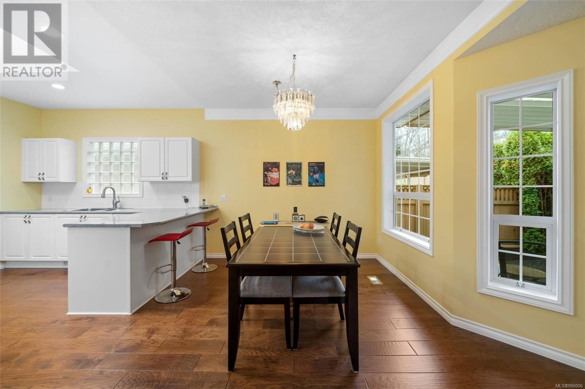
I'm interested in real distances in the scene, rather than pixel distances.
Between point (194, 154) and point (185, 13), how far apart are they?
2.36 metres

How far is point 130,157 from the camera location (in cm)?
426

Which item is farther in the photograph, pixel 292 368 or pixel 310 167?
pixel 310 167

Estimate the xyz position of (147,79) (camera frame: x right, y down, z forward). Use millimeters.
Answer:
(-1924, -1534, 3074)

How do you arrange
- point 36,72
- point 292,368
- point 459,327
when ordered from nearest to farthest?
1. point 292,368
2. point 459,327
3. point 36,72

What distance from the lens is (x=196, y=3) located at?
1787mm

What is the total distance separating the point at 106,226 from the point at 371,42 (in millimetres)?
3165

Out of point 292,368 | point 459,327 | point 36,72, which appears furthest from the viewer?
point 36,72

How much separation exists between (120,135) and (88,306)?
307 centimetres

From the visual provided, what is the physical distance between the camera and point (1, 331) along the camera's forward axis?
80.4 inches

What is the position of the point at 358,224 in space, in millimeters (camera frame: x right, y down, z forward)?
(1199, 550, 4211)

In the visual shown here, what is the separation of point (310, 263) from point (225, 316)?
1313 mm

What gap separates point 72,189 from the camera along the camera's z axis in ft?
13.7

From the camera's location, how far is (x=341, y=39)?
222cm

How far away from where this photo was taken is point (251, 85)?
322 cm

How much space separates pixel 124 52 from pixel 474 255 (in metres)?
4.01

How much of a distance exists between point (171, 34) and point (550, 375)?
3991mm

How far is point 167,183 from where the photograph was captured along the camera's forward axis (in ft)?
13.8

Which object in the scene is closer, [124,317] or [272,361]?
[272,361]

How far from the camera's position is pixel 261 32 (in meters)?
2.10

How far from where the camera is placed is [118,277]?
2328 millimetres

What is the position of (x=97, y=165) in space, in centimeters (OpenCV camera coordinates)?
(-358, -54, 425)

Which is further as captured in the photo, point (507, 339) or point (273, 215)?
point (273, 215)
